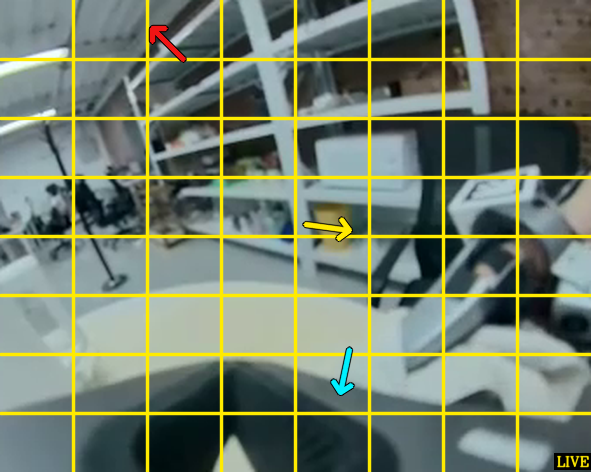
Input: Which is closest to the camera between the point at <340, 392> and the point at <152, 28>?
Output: the point at <340, 392>
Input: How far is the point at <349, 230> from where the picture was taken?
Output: 1.72 metres
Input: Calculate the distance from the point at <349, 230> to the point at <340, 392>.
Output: 1.69 metres
